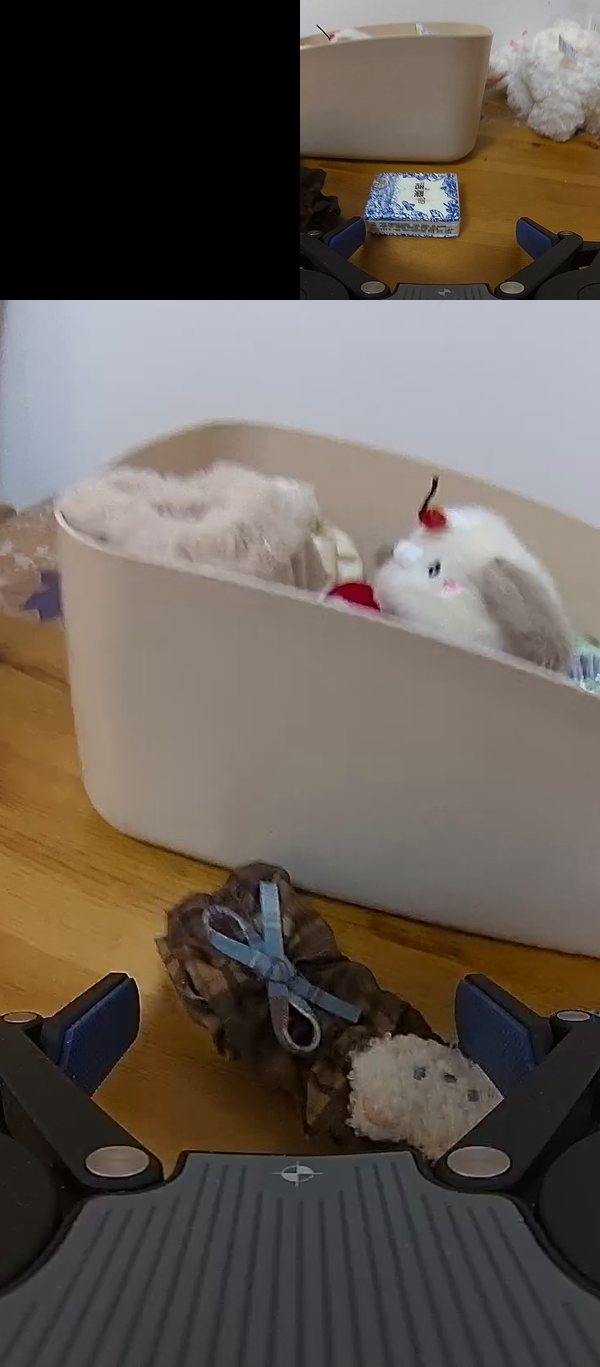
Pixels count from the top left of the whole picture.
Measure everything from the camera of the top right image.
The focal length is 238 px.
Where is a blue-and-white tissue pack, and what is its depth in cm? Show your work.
Pixel: (414, 203)
Opposite edges: (366, 203), (459, 205)
Apparent size = √((459 − 366)² + (205 − 203)²) = 93 px
True size ≈ 6.2 cm
Depth = focal length × true size / apparent size = 238 × 6.2 / 93 = 15.9 cm
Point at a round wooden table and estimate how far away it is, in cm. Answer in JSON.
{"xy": [524, 169], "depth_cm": 21.8}
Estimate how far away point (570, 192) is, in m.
0.193
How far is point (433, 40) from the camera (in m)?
0.140
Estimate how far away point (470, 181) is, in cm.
20.5
